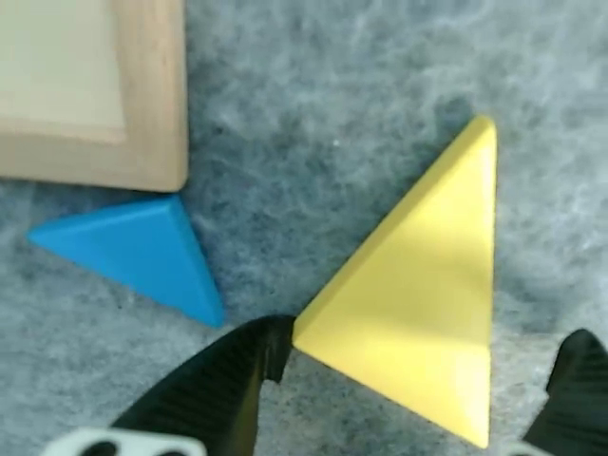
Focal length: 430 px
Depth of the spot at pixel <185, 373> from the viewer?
approximately 8.9 cm
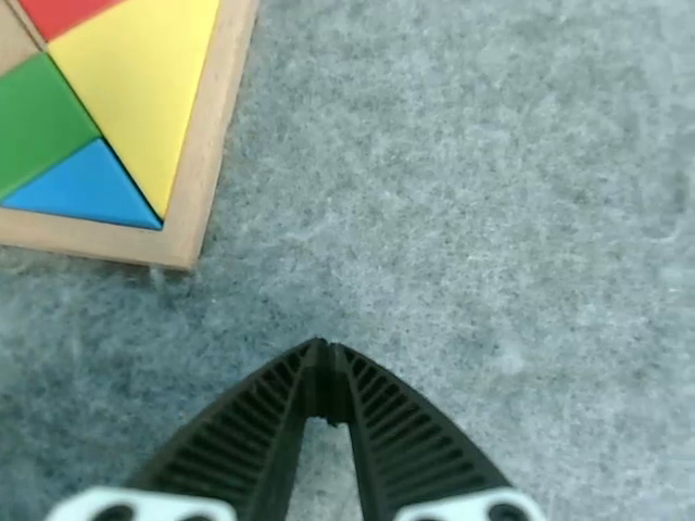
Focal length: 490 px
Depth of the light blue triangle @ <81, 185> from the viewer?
approximately 14.2 cm
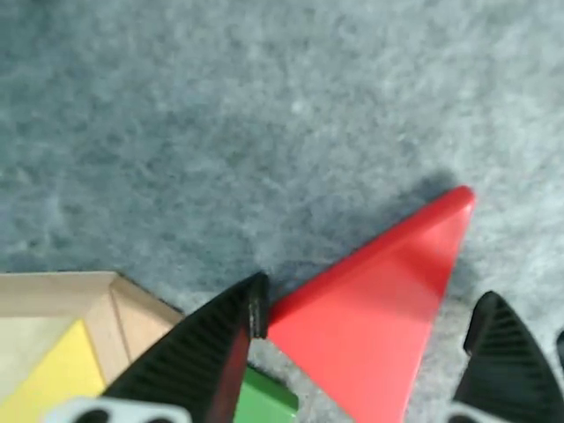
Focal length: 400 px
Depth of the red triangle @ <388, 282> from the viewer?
approximately 10.8 cm
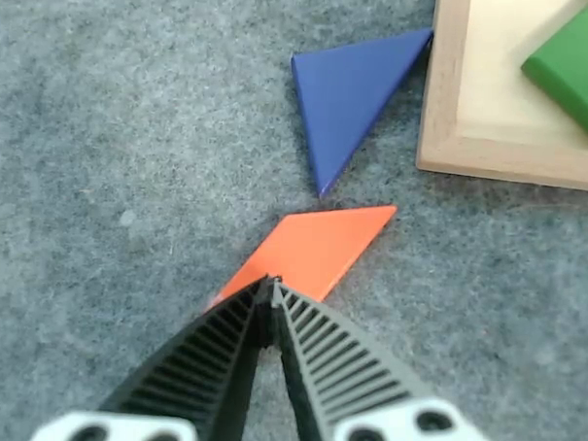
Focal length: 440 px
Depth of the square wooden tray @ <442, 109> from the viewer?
approximately 13.5 cm
